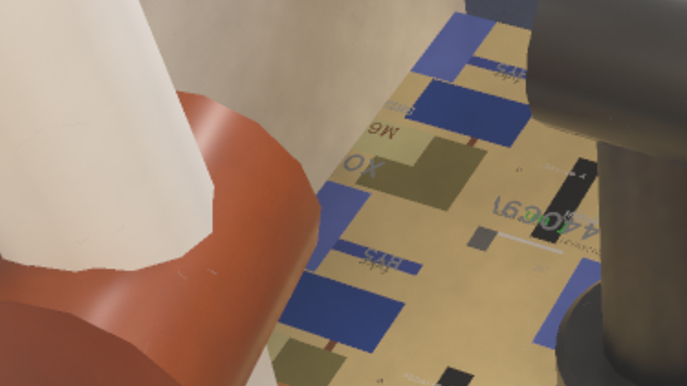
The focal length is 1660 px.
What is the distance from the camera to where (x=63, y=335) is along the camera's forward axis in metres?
0.55

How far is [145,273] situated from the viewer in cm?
55.9

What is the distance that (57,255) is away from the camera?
55.1 cm

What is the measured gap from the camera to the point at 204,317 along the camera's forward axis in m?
0.56
